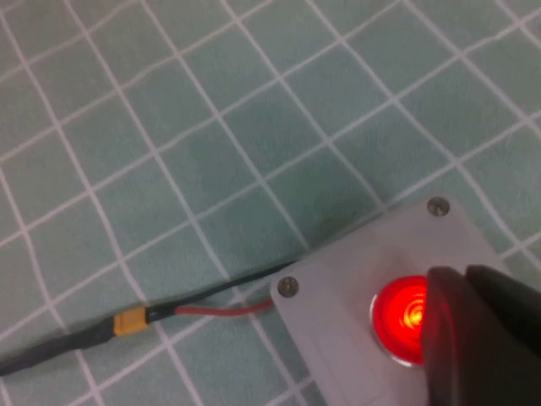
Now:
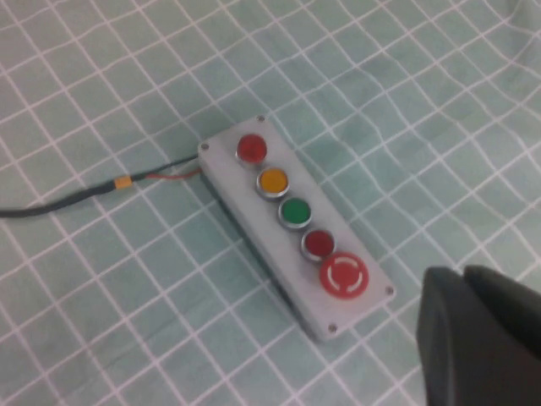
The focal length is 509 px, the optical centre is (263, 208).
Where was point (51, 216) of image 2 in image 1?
[1, 387]
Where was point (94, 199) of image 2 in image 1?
[78, 354]
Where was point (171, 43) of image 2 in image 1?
[250, 27]
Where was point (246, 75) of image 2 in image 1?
[397, 81]
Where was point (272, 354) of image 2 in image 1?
out of view
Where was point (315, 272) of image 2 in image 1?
out of view
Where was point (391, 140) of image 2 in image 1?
out of view
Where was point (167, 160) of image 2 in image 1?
[225, 273]
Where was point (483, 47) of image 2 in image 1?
out of view
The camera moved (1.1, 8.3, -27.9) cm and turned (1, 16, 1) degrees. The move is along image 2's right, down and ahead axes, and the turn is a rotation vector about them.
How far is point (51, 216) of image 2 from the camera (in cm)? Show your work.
Same point in image 1: (1, 387)
Lens distortion: small
Corrected for the turn = (1, 387) rotated by (-1, -16, -1) degrees = (-214, 445)
Parallax in x = -214 - 51 = -265 px
Pixels from centre = -214 - 263 = -477 px
Depth = (focal length × move right - pixels from centre × move ahead) / parallax = (509 × 1.1 - (-477) × (-27.9)) / (-265) = (559.9 - 13308.3) / (-265) = -12748.4 / (-265) = 48.1 cm
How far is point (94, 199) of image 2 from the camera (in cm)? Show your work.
Same point in image 1: (78, 354)
Lens distortion: small
Corrected for the turn = (78, 354) rotated by (-1, -16, -1) degrees = (-105, 393)
Parallax in x = -105 - 94 = -199 px
Pixels from centre = -105 - 263 = -368 px
Depth = (focal length × move right - pixels from centre × move ahead) / parallax = (509 × 1.1 - (-368) × (-27.9)) / (-199) = (559.9 - 10267.2) / (-199) = -9707.3 / (-199) = 48.8 cm
